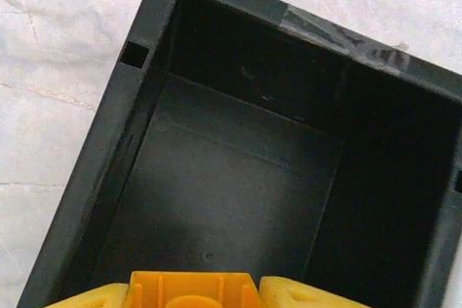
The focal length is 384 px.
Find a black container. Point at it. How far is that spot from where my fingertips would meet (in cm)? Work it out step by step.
Where the fingertips would meet: at (194, 301), depth ≈ 9.3 cm
Black container: at (109, 165), depth ≈ 11.0 cm
Ahead = object depth − fingertip depth = 11.0 − 9.3 = 1.7 cm
Right of the fingertips ≈ -2.4 cm
Down from the fingertips ≈ -3.3 cm
Straight-line distance = √(ahead² + right² + down²) = √(1.7² + (-2.4)² + (-3.3)²) = 4.4 cm
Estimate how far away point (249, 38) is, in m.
0.13
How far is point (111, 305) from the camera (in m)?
0.08
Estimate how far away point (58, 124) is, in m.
0.18
